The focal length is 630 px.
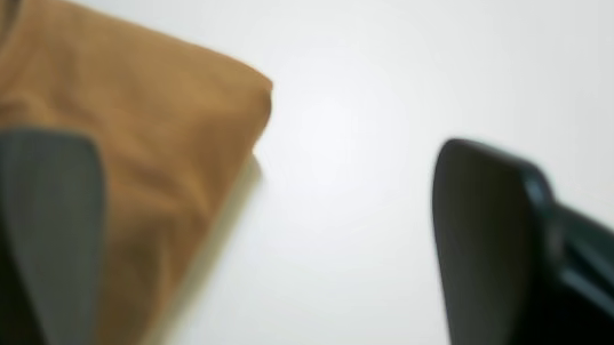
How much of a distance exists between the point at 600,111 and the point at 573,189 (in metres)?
0.041

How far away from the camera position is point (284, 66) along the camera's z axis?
0.903ft

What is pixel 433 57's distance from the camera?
28.3 cm

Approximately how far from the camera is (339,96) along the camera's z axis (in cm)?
27.0

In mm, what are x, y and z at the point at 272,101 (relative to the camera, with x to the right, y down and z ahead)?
(-14, -27, 248)

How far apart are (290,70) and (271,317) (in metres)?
0.110

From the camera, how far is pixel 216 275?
0.745 feet

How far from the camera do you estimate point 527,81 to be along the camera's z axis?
11.08 inches

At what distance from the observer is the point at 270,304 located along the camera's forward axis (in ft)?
0.733

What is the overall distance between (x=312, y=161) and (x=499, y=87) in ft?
0.293

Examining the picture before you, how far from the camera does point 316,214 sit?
0.795 feet

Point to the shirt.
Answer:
(80, 101)

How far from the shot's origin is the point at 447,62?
0.929ft

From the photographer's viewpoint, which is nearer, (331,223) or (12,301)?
(12,301)

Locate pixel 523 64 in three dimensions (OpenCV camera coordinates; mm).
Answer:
(93, -46, 286)

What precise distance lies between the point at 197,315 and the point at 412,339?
77mm
